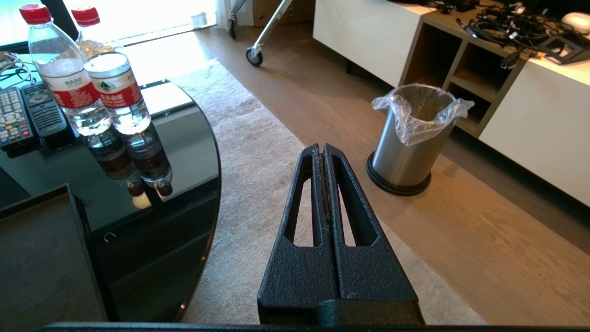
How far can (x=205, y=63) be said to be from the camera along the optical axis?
161.4 cm

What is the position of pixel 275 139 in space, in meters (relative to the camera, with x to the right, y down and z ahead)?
(-0.079, -0.134, 1.218)

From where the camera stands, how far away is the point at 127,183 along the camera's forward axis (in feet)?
1.542

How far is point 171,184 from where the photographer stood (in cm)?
46.9

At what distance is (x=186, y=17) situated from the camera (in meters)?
1.955

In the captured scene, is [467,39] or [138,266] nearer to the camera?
[138,266]

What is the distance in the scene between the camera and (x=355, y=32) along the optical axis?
136.5 cm

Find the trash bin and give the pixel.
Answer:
(410, 138)

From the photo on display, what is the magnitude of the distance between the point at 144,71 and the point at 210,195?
1395 mm

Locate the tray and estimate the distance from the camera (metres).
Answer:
(42, 257), 0.382 metres

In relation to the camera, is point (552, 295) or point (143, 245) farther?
point (552, 295)

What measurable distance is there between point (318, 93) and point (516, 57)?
80.6cm

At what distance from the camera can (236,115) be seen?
1.314m

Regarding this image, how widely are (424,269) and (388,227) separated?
6.22 inches

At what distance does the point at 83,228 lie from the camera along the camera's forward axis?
16.13 inches

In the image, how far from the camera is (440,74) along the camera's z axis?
130.2 cm

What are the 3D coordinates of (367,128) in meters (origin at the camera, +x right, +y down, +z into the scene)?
(0.312, -0.189, 1.297)

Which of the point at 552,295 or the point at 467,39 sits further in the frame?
the point at 467,39

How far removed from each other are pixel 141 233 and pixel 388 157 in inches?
31.44
